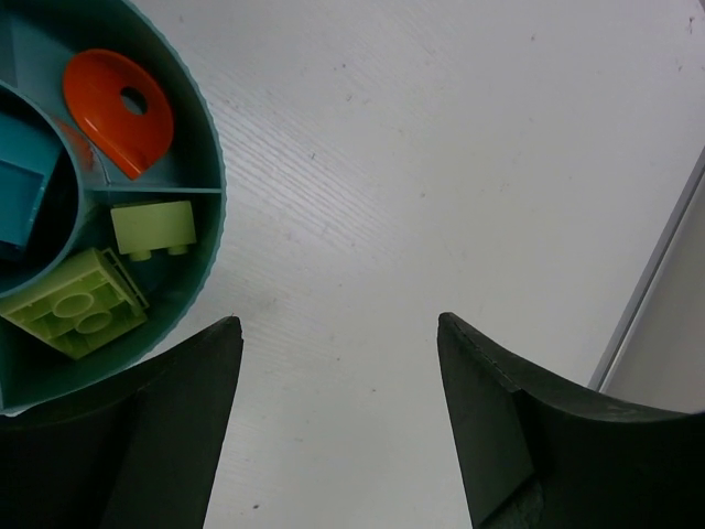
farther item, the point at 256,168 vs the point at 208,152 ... point at 256,168
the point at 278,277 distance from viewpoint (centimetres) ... 27
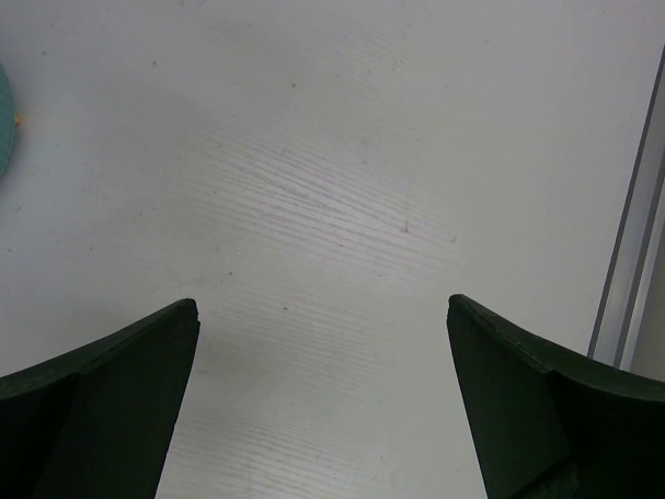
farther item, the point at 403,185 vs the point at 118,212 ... point at 403,185
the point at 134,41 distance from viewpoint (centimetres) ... 27
